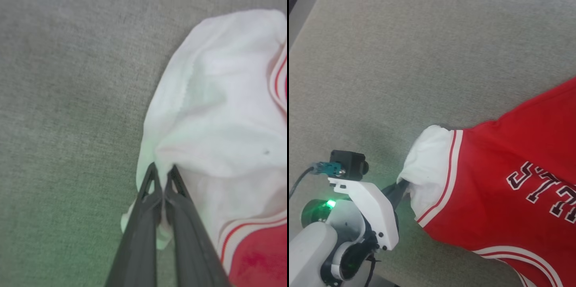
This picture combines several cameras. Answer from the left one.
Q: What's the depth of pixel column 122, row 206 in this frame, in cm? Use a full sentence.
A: The range from the camera to pixel column 122, row 206 is 11.2 cm.
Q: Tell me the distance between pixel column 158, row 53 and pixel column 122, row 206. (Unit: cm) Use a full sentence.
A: A straight line from pixel column 158, row 53 to pixel column 122, row 206 would be 9.0 cm long.
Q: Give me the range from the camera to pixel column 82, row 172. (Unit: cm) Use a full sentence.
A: Looking through the camera, pixel column 82, row 172 is about 10.8 cm away.
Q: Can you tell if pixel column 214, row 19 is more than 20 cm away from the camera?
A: no
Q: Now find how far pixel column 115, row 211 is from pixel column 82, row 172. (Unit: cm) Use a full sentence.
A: The segment joining pixel column 82, row 172 and pixel column 115, row 211 has a length of 2.8 cm.
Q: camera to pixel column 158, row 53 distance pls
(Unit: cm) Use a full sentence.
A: In camera coordinates, pixel column 158, row 53 has a depth of 11.3 cm.
